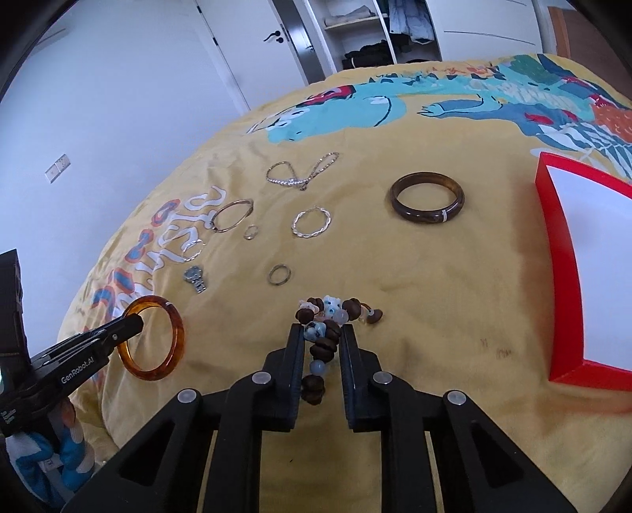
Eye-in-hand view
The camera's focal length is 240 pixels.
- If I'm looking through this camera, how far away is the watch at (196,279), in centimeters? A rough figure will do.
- around 24cm
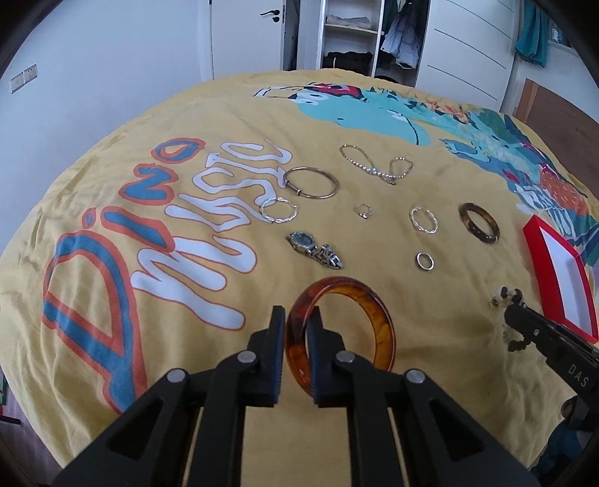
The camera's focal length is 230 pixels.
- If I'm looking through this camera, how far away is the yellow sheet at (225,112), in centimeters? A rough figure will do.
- around 41cm
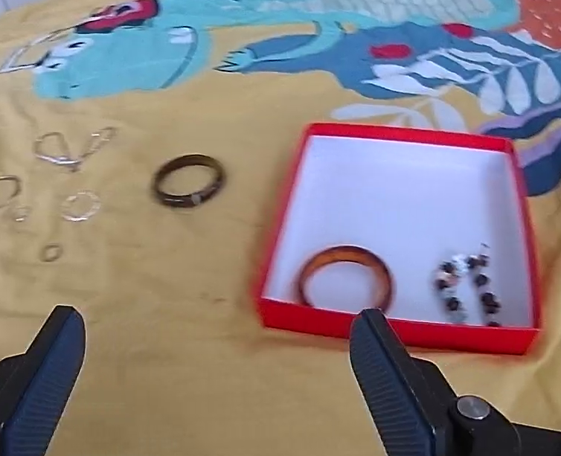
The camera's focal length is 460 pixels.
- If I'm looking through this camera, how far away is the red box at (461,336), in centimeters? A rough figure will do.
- around 29cm
